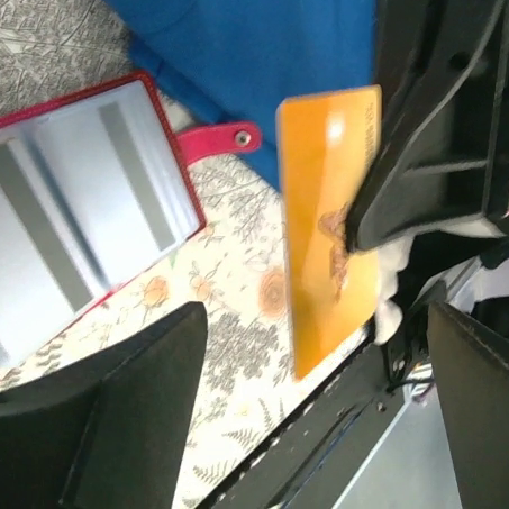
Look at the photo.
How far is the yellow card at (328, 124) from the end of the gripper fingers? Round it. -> roughly 0.05 meters
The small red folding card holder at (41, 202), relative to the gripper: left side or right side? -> Left, as far as I can tell.
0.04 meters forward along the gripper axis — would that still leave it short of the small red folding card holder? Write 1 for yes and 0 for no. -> 1
